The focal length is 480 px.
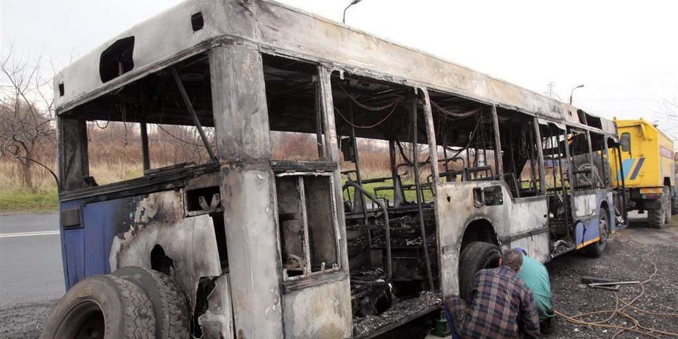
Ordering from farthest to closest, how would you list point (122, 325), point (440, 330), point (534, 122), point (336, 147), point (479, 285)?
point (534, 122) > point (440, 330) > point (479, 285) > point (336, 147) > point (122, 325)

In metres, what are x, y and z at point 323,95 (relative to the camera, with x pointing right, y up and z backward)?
(-0.11, 0.53, -3.46)

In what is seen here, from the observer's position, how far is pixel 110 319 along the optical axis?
114 inches

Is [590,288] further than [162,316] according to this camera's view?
Yes

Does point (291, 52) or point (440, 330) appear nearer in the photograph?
point (291, 52)

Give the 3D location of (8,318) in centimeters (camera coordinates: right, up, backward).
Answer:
(-391, -176, -571)

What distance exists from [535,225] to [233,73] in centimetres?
518

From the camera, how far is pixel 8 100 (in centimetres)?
1909

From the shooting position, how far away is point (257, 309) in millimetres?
2818

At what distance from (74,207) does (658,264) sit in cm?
905

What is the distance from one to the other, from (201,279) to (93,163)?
7.62ft

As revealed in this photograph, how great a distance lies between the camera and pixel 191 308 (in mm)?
3189

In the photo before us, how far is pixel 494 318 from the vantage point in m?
3.83

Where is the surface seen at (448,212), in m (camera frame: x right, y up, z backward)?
(1.06, -0.41, -4.68)

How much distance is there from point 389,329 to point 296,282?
1.18m

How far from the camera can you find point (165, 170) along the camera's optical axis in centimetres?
342

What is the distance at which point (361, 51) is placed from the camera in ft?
13.0

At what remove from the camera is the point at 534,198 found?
6.65 metres

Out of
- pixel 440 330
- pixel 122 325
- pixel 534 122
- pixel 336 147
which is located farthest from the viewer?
pixel 534 122

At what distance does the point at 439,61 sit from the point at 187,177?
2.95 meters

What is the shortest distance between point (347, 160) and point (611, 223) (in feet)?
20.9

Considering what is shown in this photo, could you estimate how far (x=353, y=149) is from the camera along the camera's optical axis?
5449 millimetres

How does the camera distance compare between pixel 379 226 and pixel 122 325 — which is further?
pixel 379 226
